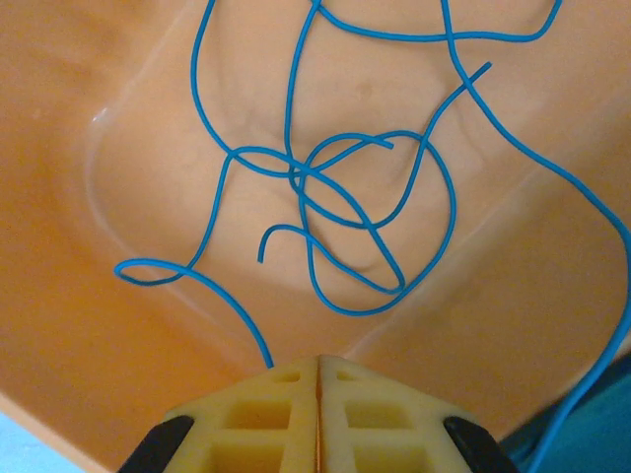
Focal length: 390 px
Between the surface at 49,70 and the surface at 250,264, the one lying at greater depth is the surface at 250,264.
From where the picture was taken, the surface at 450,300 is about 139 millimeters away.
The depth at the surface at 449,318 is 133 millimeters.
The estimated depth of the surface at 187,257 from the camera is 149 millimeters.
Seen from the camera, the surface at 375,51 lies at a depth of 127 millimeters.
